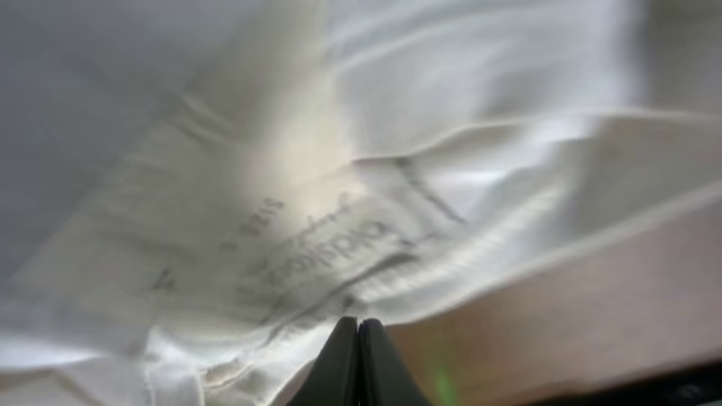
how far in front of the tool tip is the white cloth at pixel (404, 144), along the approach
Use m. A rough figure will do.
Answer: 0.04 meters.
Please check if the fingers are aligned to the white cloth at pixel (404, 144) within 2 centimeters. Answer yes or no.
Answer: No.
